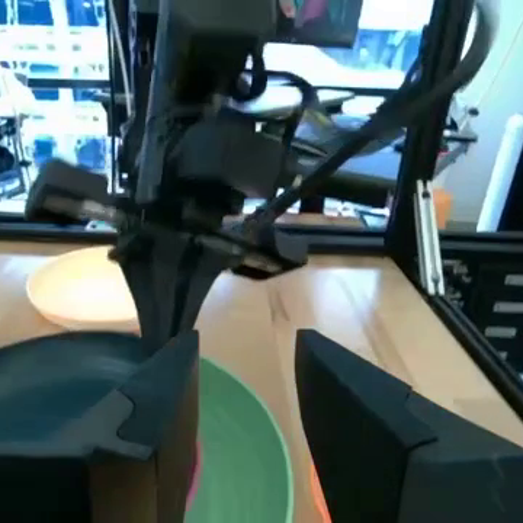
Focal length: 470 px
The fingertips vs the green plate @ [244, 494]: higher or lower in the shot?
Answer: higher
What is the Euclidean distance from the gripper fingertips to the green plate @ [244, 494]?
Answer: approx. 20.9 cm
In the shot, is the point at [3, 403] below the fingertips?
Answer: yes
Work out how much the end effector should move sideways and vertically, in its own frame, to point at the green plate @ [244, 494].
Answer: right by 1.5 cm / down by 17.0 cm
